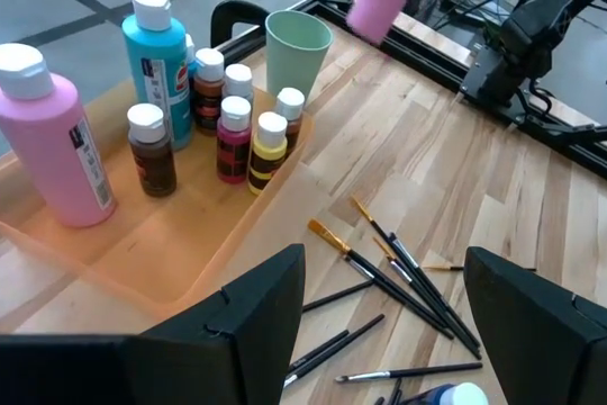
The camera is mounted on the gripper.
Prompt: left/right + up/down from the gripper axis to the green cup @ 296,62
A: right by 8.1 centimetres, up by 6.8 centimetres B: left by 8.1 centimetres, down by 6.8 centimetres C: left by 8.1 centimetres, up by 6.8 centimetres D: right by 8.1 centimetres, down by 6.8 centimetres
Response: C

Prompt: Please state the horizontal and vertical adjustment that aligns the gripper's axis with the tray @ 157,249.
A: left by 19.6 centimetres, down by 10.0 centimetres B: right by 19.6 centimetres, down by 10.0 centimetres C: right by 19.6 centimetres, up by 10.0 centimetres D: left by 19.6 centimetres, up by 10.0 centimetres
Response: A

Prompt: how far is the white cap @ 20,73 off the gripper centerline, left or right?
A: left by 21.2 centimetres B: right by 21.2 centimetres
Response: A

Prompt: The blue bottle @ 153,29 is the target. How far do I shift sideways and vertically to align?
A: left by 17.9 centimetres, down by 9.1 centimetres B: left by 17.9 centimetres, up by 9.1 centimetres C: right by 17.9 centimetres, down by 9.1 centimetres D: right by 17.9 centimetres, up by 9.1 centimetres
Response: B

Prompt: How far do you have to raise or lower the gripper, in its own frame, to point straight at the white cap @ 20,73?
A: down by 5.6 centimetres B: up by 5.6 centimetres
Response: B

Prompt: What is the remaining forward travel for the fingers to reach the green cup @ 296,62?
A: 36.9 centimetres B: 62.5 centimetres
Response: A

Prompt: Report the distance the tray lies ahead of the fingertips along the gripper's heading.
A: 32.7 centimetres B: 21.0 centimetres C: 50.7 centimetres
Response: B

